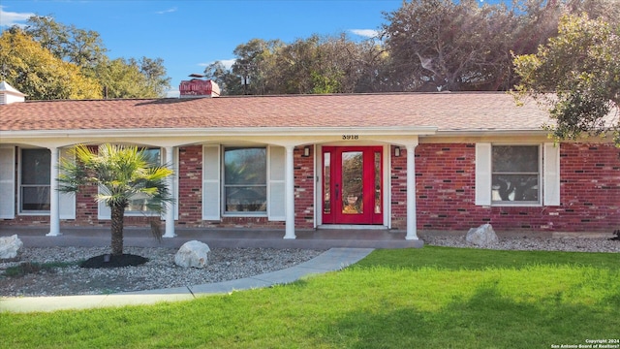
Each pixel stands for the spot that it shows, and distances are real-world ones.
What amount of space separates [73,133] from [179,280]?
5169 millimetres

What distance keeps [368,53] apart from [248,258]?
2483 cm

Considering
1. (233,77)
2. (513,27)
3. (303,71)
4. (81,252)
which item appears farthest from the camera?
(233,77)

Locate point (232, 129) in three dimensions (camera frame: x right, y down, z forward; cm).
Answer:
(-164, -95, 988)

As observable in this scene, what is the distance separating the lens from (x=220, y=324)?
16.0 feet

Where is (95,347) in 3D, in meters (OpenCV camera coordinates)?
(-1.98, 1.60, 4.32)

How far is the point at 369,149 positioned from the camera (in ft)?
38.2

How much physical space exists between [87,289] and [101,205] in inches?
227

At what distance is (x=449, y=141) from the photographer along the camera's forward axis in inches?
432

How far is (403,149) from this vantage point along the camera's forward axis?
1134cm

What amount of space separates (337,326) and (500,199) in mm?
7649

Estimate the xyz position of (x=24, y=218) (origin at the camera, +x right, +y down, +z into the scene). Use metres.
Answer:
(-7.36, 1.14, 12.09)

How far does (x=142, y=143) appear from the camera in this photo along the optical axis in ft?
34.7

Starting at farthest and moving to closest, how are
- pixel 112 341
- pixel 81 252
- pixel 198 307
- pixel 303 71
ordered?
pixel 303 71 → pixel 81 252 → pixel 198 307 → pixel 112 341

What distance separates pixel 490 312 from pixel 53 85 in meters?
29.3

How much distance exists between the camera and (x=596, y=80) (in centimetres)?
642

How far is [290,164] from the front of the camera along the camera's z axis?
10117mm

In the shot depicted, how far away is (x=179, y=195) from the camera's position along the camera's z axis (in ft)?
38.1

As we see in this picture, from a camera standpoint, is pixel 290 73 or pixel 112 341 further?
pixel 290 73

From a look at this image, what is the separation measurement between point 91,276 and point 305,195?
5392mm

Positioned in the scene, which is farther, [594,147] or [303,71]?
[303,71]

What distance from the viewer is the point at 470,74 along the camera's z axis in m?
27.6

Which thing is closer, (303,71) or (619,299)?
(619,299)
